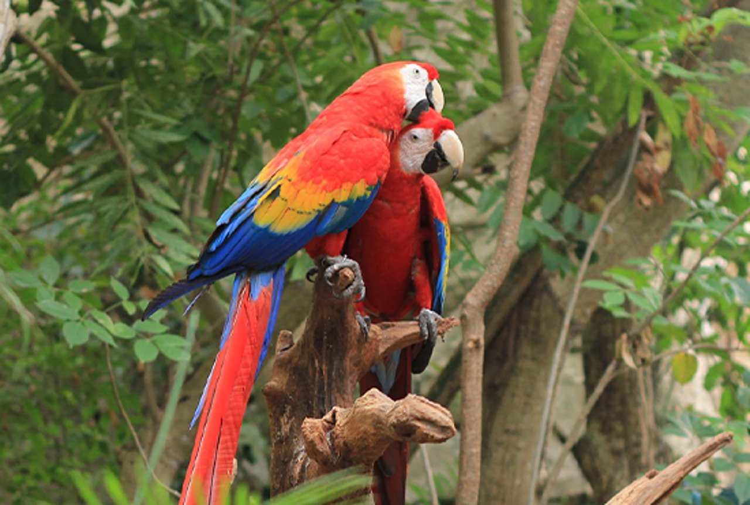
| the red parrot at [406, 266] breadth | 0.17 m |
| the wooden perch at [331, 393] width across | 0.28 m |
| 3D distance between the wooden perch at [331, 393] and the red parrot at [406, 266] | 0.31 m |
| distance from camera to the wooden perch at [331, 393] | 1.86 m |
